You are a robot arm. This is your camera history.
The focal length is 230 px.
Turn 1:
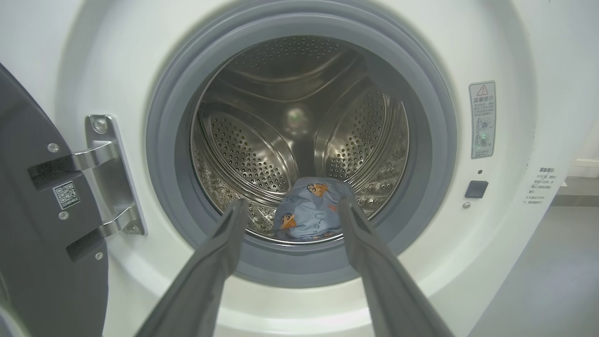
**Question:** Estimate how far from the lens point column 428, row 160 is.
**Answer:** approximately 24.6cm

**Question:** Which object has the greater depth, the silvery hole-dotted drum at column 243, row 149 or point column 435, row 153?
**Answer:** the silvery hole-dotted drum at column 243, row 149

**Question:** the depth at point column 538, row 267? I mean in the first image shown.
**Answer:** approximately 73.3cm

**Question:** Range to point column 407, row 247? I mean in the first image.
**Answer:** approximately 29.1cm

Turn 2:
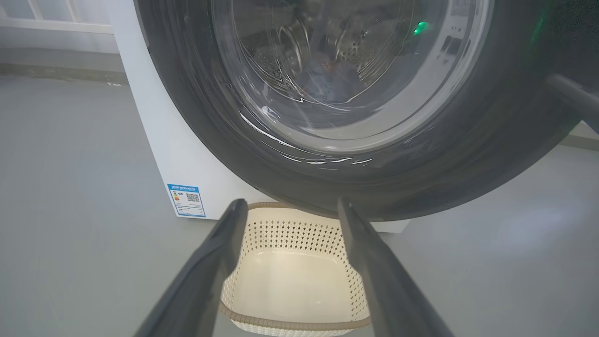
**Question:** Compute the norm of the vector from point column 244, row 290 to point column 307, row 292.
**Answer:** approximately 12.7cm

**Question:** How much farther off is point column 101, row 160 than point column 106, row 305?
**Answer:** approximately 25.3cm

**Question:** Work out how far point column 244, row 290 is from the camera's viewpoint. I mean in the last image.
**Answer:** approximately 45.2cm

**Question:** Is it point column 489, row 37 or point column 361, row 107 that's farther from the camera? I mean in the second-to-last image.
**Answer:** point column 361, row 107

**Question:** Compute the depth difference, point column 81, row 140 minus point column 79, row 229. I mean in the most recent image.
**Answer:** approximately 19.1cm

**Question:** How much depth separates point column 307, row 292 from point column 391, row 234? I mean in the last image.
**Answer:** approximately 13.1cm

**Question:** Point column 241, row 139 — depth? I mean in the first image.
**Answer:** approximately 52.7cm

